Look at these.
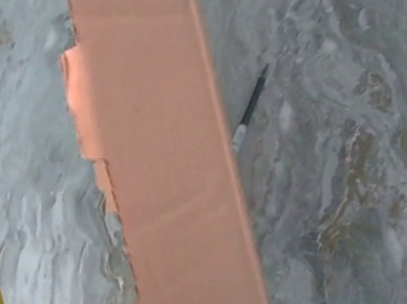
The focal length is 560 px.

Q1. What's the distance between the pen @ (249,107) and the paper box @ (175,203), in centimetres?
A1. 41.0

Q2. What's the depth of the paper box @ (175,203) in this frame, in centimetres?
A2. 11.5

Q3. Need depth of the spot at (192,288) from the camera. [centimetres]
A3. 11.6

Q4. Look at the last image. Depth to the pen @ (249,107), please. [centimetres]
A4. 51.9

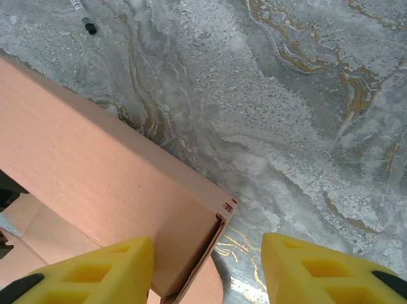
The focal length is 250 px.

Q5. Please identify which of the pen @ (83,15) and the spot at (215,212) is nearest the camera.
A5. spot at (215,212)

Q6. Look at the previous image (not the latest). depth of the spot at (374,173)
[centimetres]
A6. 53.4

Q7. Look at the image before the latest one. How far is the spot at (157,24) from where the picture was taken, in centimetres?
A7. 11.9

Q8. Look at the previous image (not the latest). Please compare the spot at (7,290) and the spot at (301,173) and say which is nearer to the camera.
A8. spot at (7,290)

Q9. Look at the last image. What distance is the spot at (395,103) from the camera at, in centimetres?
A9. 15.6

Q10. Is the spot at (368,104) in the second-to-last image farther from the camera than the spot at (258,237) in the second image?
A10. yes

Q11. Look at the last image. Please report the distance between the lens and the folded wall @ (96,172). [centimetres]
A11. 9.9

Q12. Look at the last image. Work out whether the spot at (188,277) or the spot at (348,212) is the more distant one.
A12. spot at (348,212)

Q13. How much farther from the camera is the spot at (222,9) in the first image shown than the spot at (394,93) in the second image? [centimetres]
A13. 40.4

